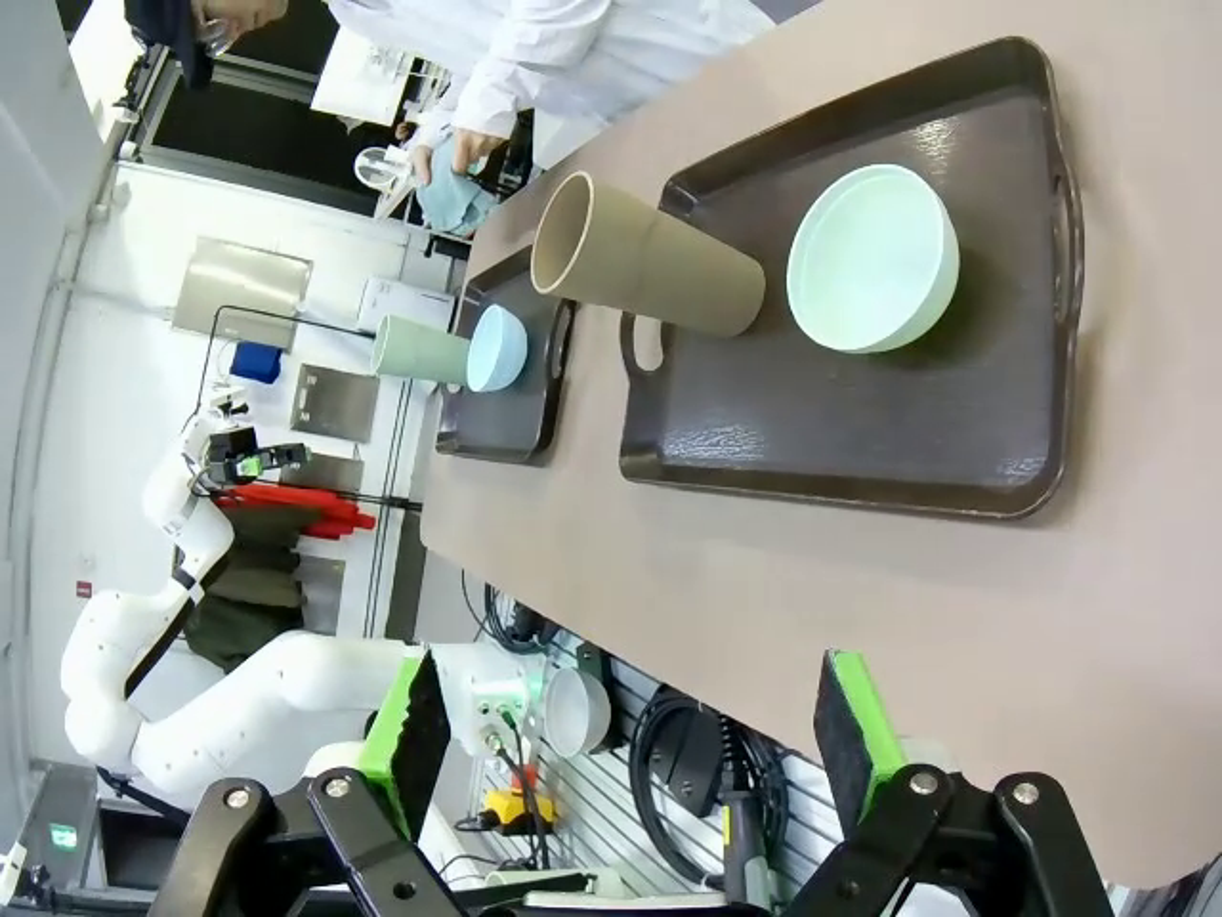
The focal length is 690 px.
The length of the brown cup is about 17.3 centimetres.
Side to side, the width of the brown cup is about 7.2 centimetres.
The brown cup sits 42.5 centimetres from the camera.
